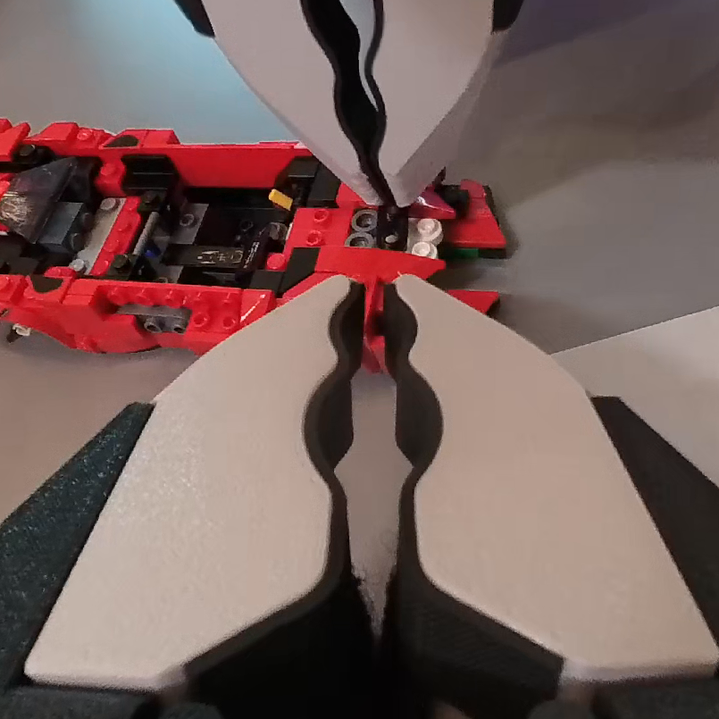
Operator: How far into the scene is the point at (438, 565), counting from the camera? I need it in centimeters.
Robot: 7.4 cm
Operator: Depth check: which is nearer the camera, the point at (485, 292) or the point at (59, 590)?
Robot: The point at (59, 590)
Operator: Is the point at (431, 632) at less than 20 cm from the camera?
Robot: Yes
